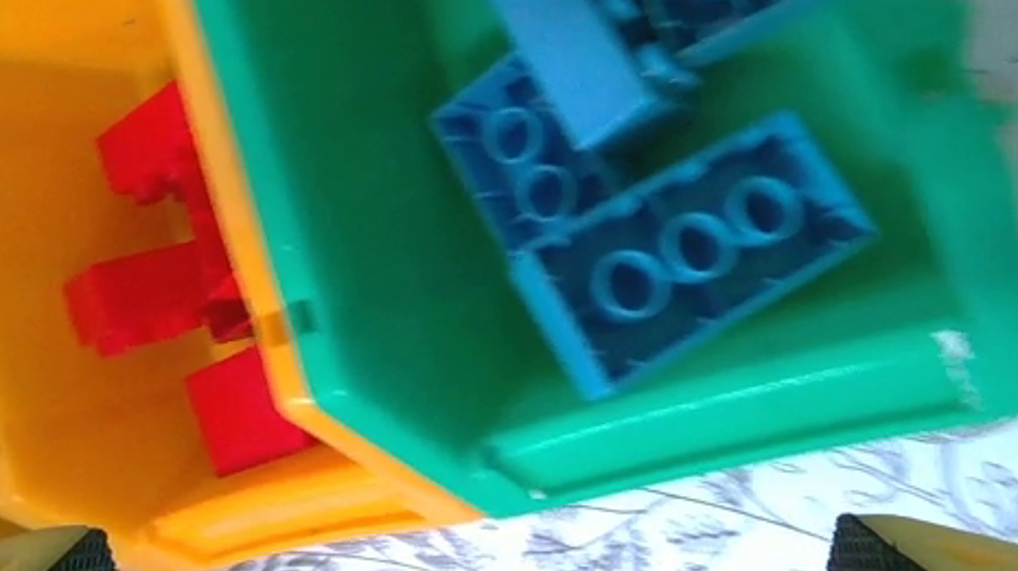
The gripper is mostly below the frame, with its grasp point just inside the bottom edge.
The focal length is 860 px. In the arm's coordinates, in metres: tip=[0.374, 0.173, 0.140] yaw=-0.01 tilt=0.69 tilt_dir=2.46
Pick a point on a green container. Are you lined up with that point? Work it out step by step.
Green container: at (346, 106)
Going straight down, the gripper lands at: (700, 409)
Offset right in the picture ≈ -0.075 m
Offset up in the picture ≈ 0.061 m
Picture right, in the arm's axes = (cos(yaw), sin(yaw)) = (cos(-0.01), sin(-0.01)) = (1.000, -0.010)
Picture up, in the arm's axes = (-sin(yaw), cos(yaw)) = (0.010, 1.000)
Move = offset right · picture right + offset up · picture up = -0.075 · (1.000, -0.010) + 0.061 · (0.010, 1.000) = (-0.074, 0.062) m
Target = tip + move = (0.374, 0.173) + (-0.074, 0.062) = (0.300, 0.235) m
Length of the move = √((-0.074)² + 0.062²) = 0.097 m
Lined up (within 0.02 m)? 0.097 ≥ 0.02, so no
